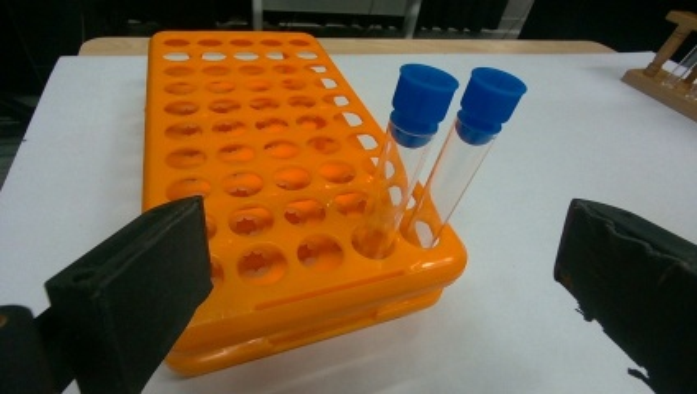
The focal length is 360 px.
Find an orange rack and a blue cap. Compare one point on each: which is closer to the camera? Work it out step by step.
Orange rack: pixel (265, 135), depth ≈ 19.1 cm
Blue cap: pixel (495, 91), depth ≈ 10.0 cm
Depths: 10.0 < 19.1
Closer to the camera: blue cap
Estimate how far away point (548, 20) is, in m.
1.340
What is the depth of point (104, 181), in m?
0.215
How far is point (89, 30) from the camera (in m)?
1.149
